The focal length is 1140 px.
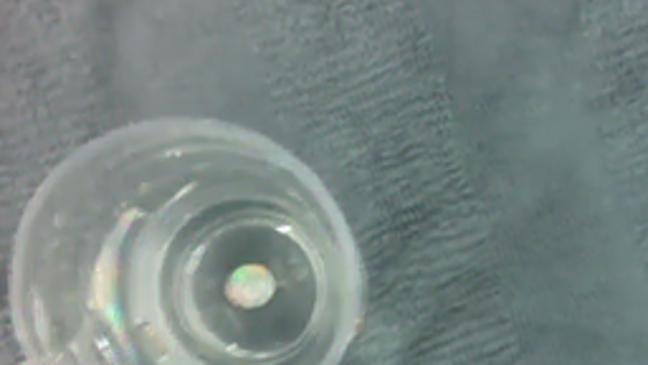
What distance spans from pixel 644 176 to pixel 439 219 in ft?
0.269

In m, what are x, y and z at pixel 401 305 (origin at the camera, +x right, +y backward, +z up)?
(0.029, -0.440, -0.047)

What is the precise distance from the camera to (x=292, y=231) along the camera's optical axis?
17.20 inches

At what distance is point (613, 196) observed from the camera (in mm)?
436

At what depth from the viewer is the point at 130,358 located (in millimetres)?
379

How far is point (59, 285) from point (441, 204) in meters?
0.155

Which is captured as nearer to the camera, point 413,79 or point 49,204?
point 49,204

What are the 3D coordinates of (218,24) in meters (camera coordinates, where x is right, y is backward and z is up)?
(-0.039, -0.460, 0.060)

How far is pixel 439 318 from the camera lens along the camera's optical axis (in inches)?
17.21

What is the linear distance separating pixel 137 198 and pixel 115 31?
12.4 cm

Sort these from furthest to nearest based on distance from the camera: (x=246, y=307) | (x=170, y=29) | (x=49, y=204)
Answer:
1. (x=170, y=29)
2. (x=246, y=307)
3. (x=49, y=204)

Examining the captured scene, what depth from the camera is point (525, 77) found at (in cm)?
44.3

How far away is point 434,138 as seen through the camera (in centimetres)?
44.5

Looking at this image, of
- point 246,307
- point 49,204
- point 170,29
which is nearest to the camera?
point 49,204

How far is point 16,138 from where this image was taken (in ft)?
1.520

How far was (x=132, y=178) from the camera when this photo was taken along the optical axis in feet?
1.140

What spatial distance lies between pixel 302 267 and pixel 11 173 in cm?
11.7

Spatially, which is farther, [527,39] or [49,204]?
[527,39]

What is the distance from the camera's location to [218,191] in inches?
17.48

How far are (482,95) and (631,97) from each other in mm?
59

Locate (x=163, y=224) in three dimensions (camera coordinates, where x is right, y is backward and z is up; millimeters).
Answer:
(-58, -433, -16)

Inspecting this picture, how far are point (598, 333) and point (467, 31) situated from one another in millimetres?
128

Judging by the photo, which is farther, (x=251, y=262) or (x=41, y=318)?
(x=251, y=262)
